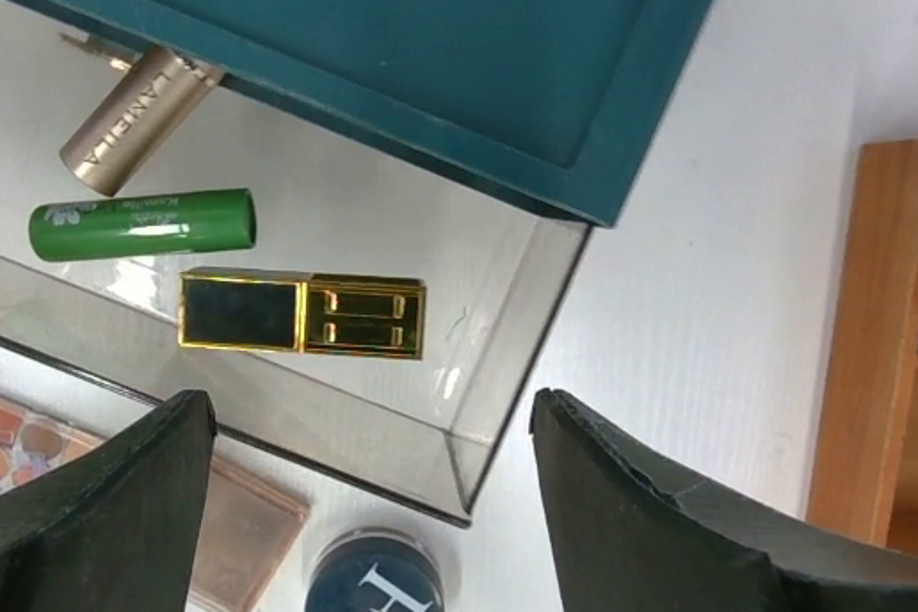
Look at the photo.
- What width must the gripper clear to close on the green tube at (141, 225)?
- The green tube at (141, 225) has a width of 18 mm.
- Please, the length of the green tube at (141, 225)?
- Taking its longest dimension, the green tube at (141, 225) measures about 70 mm.
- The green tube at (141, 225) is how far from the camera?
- The z-distance from the camera to the green tube at (141, 225) is 232 mm.
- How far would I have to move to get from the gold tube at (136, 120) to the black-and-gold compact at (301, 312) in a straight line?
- Taking depth into account, the gold tube at (136, 120) and the black-and-gold compact at (301, 312) are 75 mm apart.
